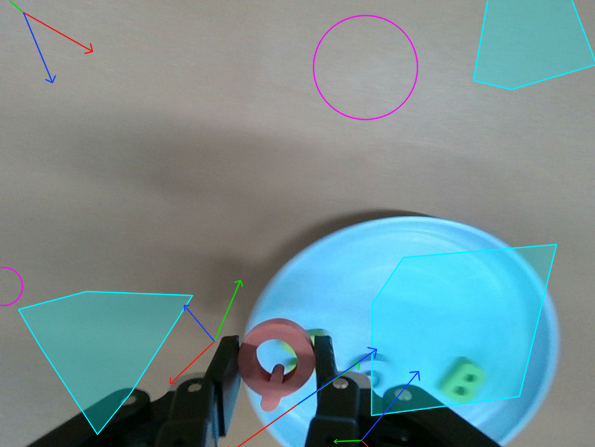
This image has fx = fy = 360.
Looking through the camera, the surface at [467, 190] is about 226 millimeters away.
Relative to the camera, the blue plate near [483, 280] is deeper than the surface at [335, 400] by 127 millimeters.
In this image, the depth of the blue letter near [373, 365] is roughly 250 millimeters.
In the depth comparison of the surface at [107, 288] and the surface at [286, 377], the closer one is the surface at [286, 377].
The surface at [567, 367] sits 259 millimeters from the camera.
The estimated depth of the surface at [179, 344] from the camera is 254 millimeters.
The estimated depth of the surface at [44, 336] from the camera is 252 millimeters.
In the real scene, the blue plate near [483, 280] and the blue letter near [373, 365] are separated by 93 millimeters, point to point.
